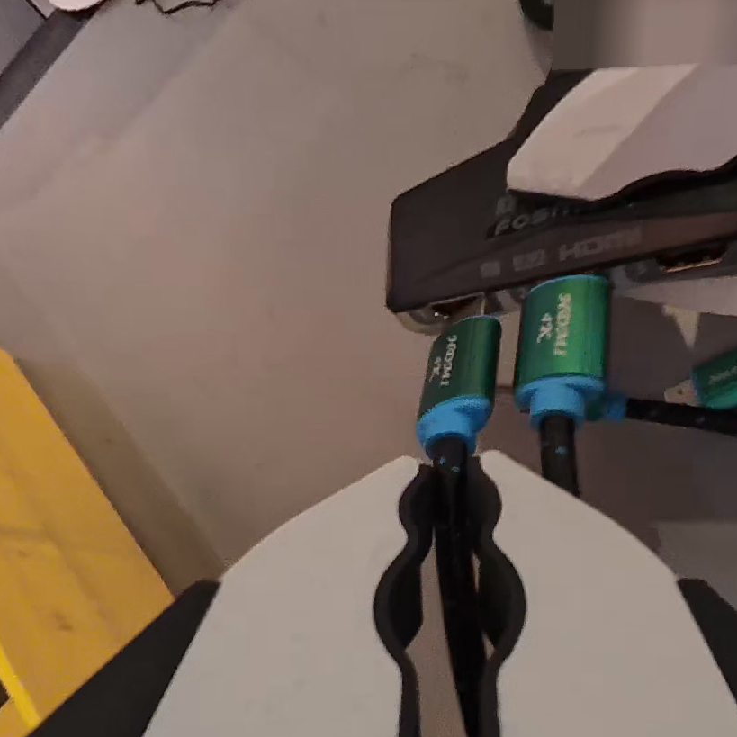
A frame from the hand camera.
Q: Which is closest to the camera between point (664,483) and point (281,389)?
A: Point (664,483)
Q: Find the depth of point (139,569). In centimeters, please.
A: 28.2cm
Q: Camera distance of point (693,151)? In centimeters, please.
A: 14.2cm
